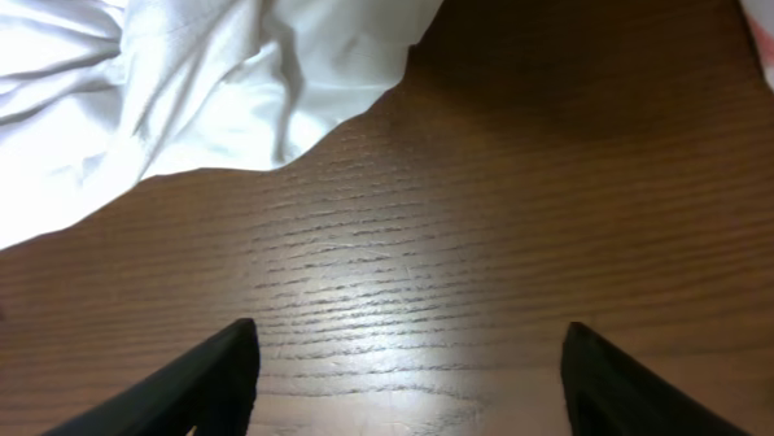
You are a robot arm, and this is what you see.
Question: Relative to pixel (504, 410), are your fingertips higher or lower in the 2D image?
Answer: higher

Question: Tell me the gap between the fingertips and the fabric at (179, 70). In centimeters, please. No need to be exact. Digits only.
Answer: 11

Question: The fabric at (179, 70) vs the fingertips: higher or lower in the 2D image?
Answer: higher

